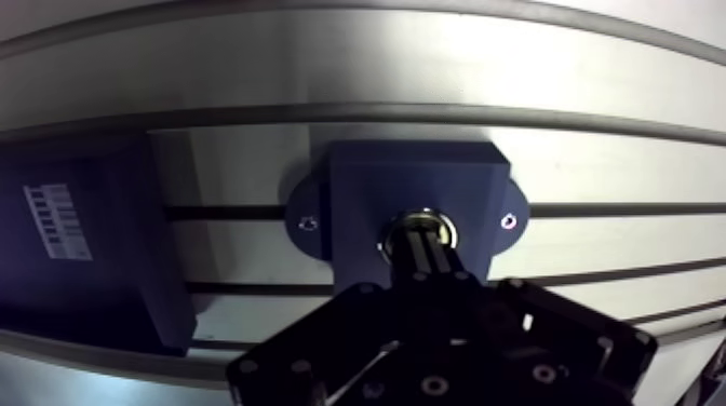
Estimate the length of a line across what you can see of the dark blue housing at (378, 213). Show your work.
Real span ≈ 11.6 cm
Endpoints: (284, 221), (526, 201)
Span in pixels = √((526 − 284)² + (221 − 201)²) = 243 px
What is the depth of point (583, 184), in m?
0.194
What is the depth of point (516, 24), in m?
0.155
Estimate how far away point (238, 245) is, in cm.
21.1
